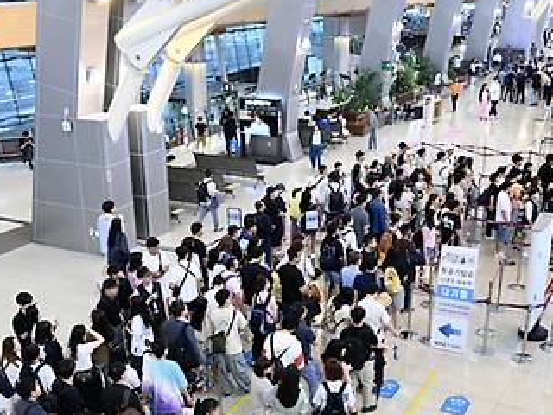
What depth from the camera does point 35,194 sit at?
15.7 m

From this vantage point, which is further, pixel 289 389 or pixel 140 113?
pixel 140 113

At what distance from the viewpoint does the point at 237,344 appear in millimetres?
8786

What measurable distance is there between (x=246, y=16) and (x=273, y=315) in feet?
77.7

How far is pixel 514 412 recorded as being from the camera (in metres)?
8.87

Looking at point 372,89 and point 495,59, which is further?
point 495,59

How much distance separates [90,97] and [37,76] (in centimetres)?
112

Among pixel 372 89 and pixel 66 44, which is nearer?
pixel 66 44

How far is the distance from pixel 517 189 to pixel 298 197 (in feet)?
13.4

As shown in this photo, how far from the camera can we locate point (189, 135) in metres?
25.1

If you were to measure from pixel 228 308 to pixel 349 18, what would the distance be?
3777 cm

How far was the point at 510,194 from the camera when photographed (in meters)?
14.5

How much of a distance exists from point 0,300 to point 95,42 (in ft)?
16.5

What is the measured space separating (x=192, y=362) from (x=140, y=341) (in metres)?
0.76

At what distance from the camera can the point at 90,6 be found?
14.3 m

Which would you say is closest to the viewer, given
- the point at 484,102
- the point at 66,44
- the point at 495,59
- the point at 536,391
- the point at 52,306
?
the point at 536,391

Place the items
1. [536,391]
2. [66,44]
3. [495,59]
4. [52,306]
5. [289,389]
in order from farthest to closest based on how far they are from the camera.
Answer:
[495,59]
[66,44]
[52,306]
[536,391]
[289,389]

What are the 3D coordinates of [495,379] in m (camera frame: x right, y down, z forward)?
(2.74, 2.16, 9.65)

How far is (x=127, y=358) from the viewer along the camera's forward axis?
28.1ft

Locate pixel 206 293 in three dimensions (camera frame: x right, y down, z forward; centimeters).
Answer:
(-87, 107, 974)

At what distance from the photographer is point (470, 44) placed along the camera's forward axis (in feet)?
142

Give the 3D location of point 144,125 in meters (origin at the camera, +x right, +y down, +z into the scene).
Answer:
(-2.55, -1.57, 15.44)

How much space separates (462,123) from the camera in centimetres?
2872
